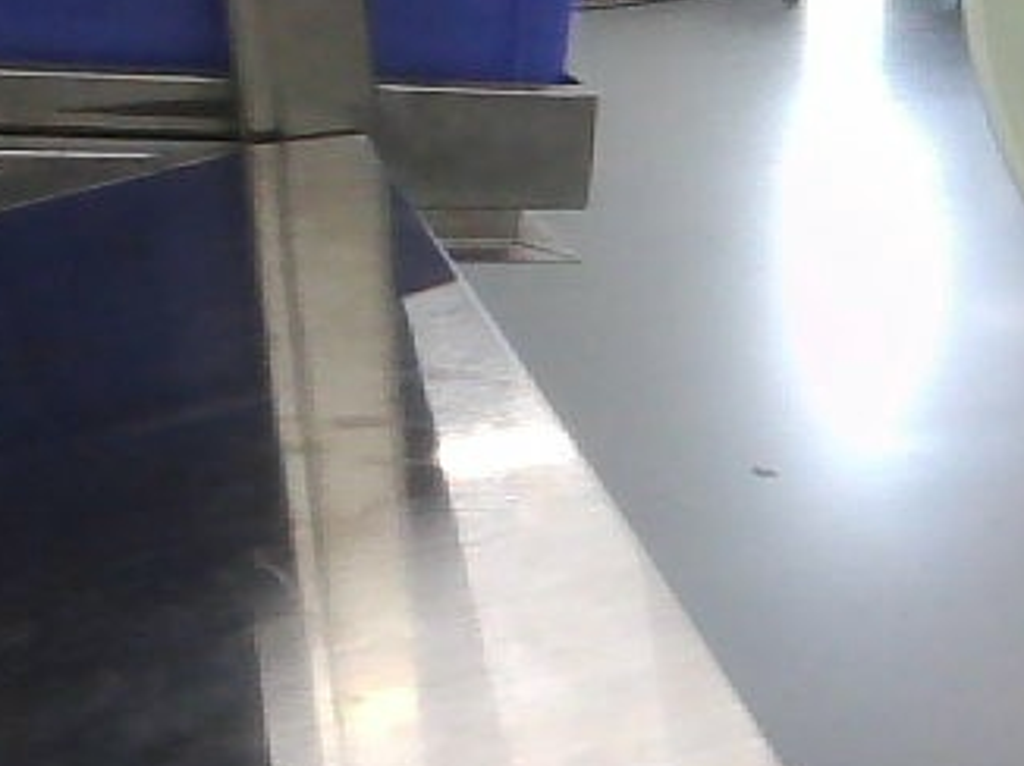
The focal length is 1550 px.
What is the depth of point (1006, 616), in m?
1.782
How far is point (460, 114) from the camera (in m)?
0.844
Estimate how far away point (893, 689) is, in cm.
165.4
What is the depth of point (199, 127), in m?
0.792
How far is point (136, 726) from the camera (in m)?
0.324
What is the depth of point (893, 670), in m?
1.675
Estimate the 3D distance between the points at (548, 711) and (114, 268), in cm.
59.5
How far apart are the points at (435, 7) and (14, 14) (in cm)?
21.2
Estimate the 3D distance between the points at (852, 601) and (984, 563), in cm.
18.0
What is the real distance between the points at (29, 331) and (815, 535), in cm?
124.0
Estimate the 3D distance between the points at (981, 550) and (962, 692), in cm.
32.5
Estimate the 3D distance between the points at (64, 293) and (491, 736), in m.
0.608
